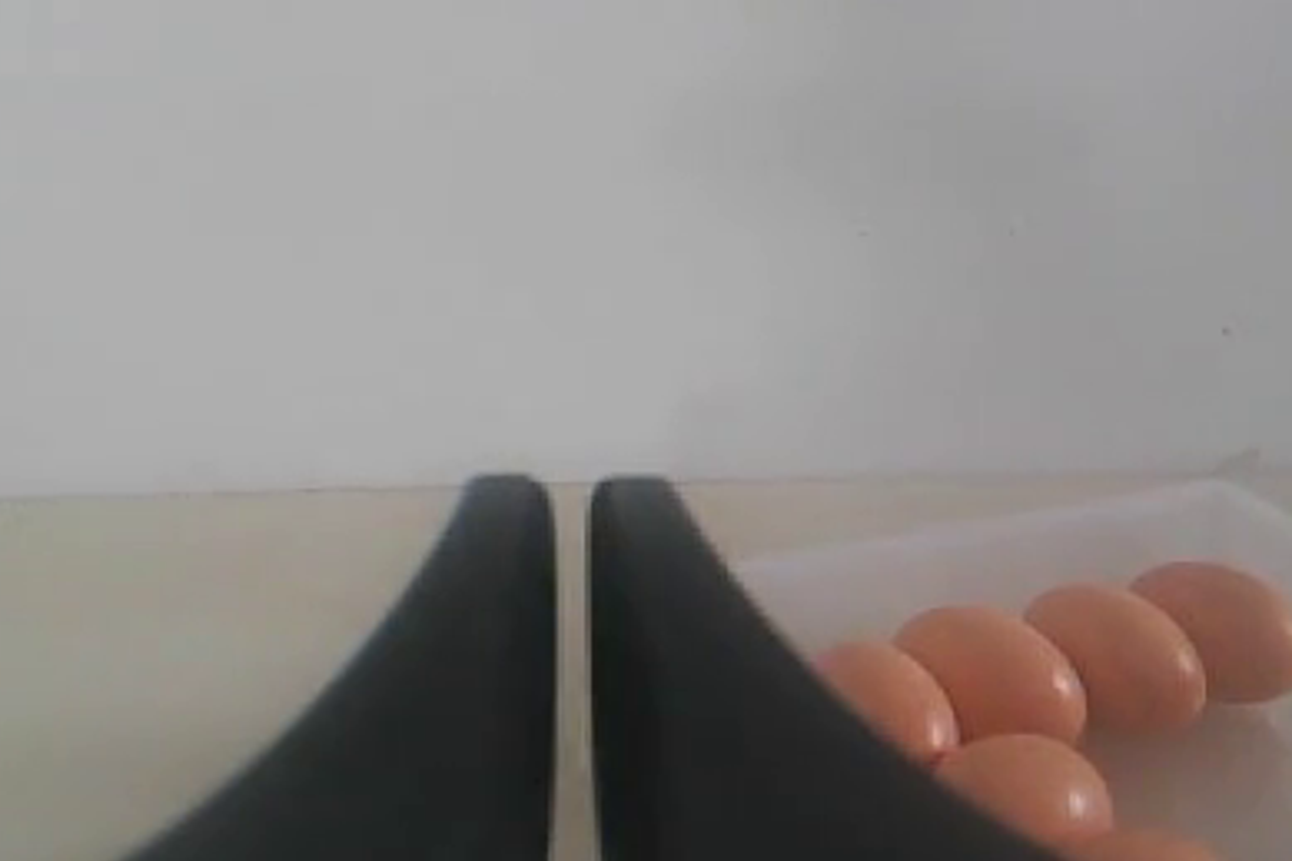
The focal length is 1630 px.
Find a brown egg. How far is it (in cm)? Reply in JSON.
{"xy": [1243, 629], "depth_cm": 48.3}
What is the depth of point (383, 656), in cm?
8.5
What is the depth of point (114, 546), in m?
0.659
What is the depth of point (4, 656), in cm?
57.3
